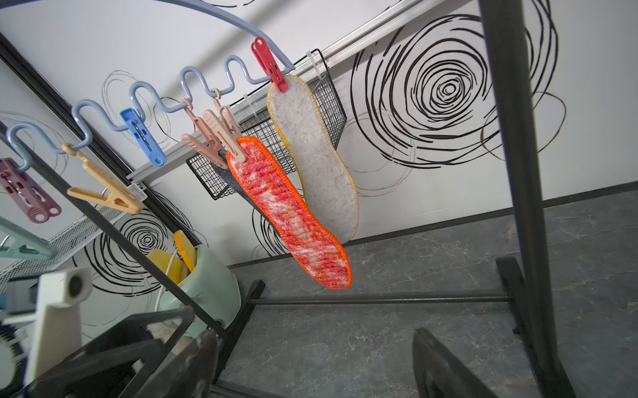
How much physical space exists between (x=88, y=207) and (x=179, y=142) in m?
0.31

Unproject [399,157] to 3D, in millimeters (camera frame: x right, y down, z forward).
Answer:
(178, -86, 524)

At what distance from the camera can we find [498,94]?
0.13 metres

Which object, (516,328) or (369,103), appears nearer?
(516,328)

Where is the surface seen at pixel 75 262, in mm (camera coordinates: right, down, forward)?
(-653, 159, 613)

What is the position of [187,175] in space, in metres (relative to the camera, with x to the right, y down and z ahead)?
(-0.409, -0.067, 0.719)

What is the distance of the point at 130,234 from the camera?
0.73m

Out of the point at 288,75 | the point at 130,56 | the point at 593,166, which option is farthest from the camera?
the point at 130,56

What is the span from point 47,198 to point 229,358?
60.8 centimetres

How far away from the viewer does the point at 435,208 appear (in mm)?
550

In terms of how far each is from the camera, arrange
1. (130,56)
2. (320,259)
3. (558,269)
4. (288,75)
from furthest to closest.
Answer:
(130,56), (558,269), (320,259), (288,75)

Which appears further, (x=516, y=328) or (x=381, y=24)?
(x=381, y=24)

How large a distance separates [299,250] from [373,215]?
1.142 ft

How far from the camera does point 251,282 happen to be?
0.71 metres

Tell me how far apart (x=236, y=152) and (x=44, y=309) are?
209 mm

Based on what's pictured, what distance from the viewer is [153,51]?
0.51 meters

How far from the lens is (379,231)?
62.4 cm

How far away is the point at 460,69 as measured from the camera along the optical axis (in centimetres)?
41.2

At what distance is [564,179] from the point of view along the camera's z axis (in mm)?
443

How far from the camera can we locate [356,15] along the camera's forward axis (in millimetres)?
395

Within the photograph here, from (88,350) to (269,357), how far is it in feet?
1.10

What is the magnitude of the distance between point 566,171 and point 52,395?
729mm

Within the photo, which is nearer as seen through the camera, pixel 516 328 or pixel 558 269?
pixel 516 328
